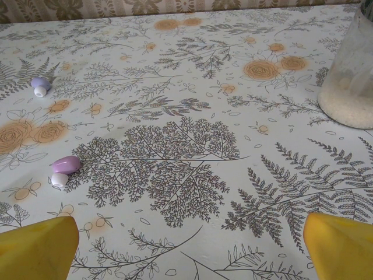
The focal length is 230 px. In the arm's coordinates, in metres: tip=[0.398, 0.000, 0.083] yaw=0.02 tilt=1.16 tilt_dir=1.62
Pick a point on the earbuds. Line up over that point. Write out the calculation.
Earbuds: pixel (63, 166)
Going straight down, the gripper lands at: (198, 265)
Gap right in the picture ≈ -0.107 m
Gap up in the picture ≈ 0.072 m
Picture right, in the arm's axes = (cos(yaw), sin(yaw)) = (cos(0.02), sin(0.02)) = (1.000, 0.020)
Picture up, in the arm's axes = (-sin(yaw), cos(yaw)) = (-0.020, 1.000)
Move = gap right × picture right + gap up × picture up = -0.107 × (1.000, 0.020) + 0.072 × (-0.020, 1.000) = (-0.108, 0.070) m
Goal = tip + move = (0.398, 0.000) + (-0.108, 0.070) = (0.290, 0.070) m
Length of the move = √((-0.108)² + 0.070²) = 0.129 m
Lined up to begin with (within 0.02 m)? 0.129 ≥ 0.02, so no
